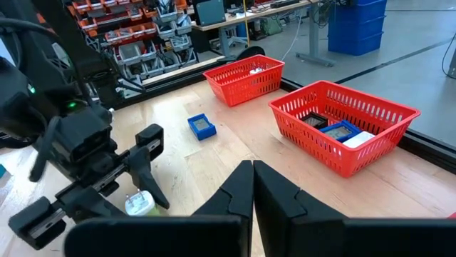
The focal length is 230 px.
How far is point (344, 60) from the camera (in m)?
2.731
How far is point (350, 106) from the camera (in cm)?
34.0
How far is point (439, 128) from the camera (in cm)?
145.2
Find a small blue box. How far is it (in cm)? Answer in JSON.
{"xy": [203, 128], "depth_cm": 40.2}
